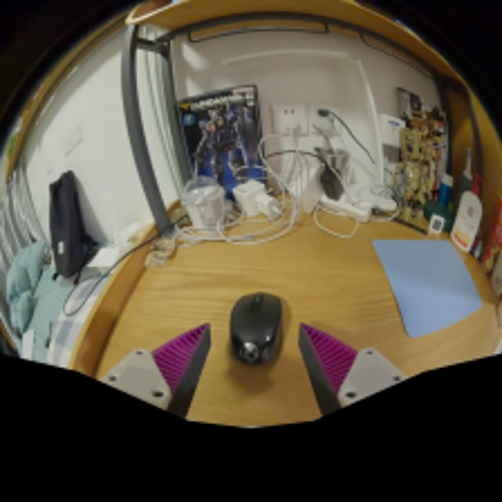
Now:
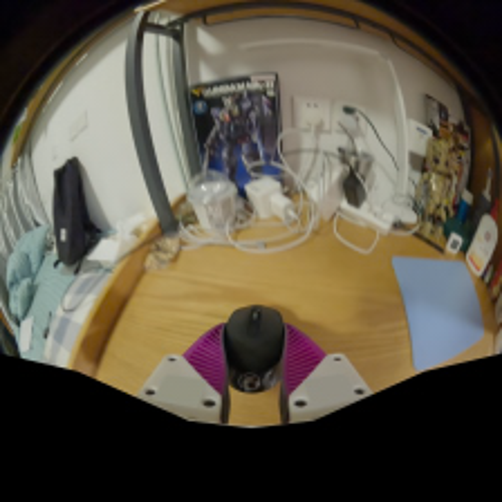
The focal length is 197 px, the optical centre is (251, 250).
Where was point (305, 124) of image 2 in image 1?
[284, 129]
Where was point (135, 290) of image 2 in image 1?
[136, 286]
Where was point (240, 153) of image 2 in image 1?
[227, 160]
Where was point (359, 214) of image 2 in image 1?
[338, 205]
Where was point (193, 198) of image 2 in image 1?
[186, 201]
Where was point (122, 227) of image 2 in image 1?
[119, 236]
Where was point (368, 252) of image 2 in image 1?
[349, 237]
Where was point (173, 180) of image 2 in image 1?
[167, 188]
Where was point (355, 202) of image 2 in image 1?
[333, 195]
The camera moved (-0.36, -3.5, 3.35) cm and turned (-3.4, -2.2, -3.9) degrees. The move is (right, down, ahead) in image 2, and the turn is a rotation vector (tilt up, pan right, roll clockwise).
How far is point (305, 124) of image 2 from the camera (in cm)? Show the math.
In image 1: (284, 129)
Lens distortion: too large to triangulate
Depth by eye ~ 37.8 cm
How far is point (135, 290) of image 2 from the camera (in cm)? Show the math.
In image 1: (136, 286)
Lens distortion: too large to triangulate
Depth by eye ~ 29.5 cm
